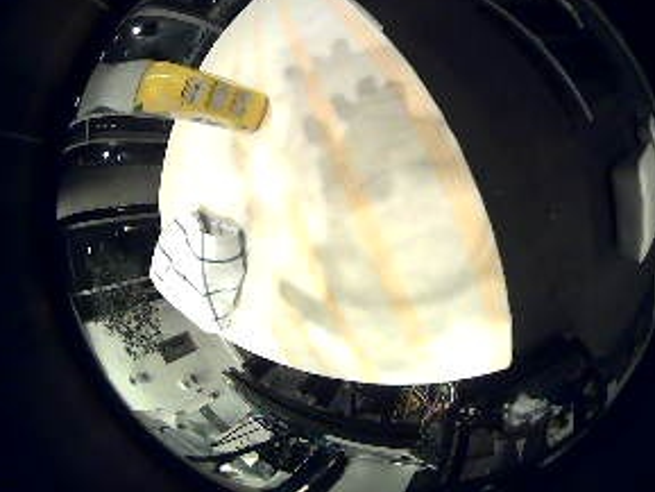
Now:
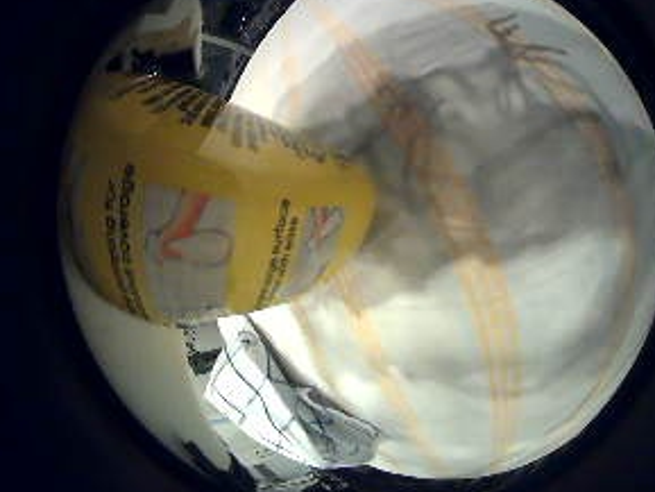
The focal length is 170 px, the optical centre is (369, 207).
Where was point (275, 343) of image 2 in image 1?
[205, 202]
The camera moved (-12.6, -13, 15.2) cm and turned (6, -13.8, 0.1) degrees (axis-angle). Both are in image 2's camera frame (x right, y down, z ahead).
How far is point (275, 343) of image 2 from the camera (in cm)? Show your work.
Same point in image 1: (205, 202)
Lens distortion: too large to triangulate
Estimated depth ≈ 13.9 cm
